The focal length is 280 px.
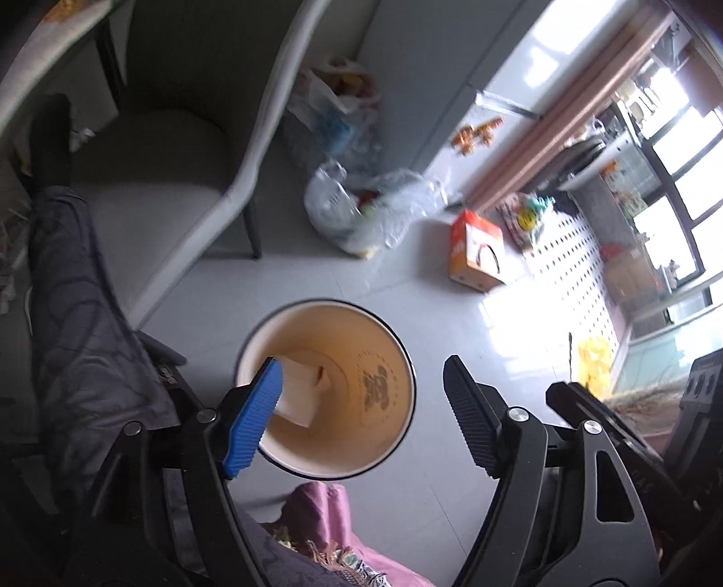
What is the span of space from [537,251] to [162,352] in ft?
5.36

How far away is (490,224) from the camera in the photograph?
1.04m

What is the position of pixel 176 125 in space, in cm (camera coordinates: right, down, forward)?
(-34.8, -30.8, 36.7)

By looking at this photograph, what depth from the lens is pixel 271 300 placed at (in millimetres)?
757

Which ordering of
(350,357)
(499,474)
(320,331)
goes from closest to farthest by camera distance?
1. (499,474)
2. (320,331)
3. (350,357)

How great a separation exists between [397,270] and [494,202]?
576 mm

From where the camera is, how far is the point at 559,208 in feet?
5.26

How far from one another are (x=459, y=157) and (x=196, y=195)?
0.73 meters

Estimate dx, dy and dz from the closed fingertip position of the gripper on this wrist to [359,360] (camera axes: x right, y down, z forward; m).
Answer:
(-0.003, 0.093, 0.361)

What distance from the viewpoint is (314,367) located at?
0.53 metres

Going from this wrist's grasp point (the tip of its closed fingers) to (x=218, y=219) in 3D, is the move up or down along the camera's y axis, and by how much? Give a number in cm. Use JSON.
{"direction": "up", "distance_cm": 13.8}

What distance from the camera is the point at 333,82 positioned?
2.285ft

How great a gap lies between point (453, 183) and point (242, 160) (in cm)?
79.1

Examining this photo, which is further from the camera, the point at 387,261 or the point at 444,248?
the point at 444,248

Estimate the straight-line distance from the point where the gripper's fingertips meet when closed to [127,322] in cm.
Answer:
30.8

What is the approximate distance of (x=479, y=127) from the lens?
632mm

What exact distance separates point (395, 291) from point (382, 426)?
559mm

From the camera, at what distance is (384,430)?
0.38 meters

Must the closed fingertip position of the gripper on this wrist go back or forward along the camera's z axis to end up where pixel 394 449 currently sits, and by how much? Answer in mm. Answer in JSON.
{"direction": "forward", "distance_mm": 192}

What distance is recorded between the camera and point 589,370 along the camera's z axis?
1.17 m

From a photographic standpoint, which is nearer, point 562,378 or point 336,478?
point 336,478

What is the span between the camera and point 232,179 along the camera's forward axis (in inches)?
14.01

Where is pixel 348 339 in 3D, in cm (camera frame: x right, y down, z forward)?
(-2.2, 8.6, 46.8)

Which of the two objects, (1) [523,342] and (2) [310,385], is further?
(1) [523,342]

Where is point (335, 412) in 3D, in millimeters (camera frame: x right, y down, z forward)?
(-50, 242, 510)

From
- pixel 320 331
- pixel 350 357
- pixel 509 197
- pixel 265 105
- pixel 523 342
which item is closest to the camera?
pixel 265 105

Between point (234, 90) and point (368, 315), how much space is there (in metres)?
0.41
